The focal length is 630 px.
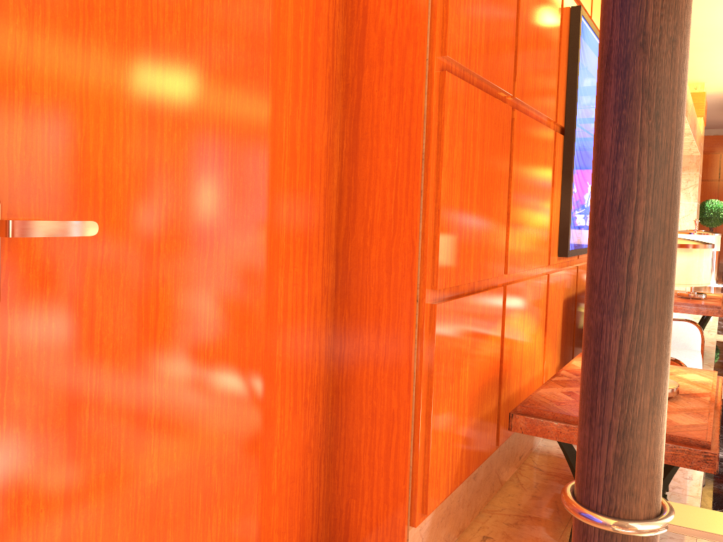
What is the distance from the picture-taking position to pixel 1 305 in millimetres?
1232

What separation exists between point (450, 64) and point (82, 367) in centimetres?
153

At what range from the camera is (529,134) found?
303 centimetres

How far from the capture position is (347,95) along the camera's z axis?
2235 millimetres

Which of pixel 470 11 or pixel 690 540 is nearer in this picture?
pixel 470 11

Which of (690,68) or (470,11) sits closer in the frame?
(470,11)

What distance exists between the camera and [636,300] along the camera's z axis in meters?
0.21

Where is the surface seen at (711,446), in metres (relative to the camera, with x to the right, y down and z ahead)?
(1.22, 0.70, 2.18)

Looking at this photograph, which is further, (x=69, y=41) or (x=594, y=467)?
(x=69, y=41)

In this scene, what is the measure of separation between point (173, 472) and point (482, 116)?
1.68 meters

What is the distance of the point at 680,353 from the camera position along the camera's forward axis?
4.60m

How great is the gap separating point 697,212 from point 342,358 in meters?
12.6

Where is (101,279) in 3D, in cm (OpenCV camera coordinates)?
(-59, 8, 143)

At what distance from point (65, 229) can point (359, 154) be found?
1181 mm

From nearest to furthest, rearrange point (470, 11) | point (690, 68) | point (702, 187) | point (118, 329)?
point (118, 329) → point (470, 11) → point (690, 68) → point (702, 187)

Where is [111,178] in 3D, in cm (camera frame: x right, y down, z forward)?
(-57, -16, 144)

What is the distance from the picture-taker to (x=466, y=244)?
7.82 ft

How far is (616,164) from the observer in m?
0.22

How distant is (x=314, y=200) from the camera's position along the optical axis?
214 cm

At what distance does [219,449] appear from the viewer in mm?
1803

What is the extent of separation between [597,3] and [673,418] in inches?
119

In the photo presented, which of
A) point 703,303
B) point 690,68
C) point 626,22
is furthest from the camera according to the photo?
point 690,68

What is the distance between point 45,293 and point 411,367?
122 centimetres
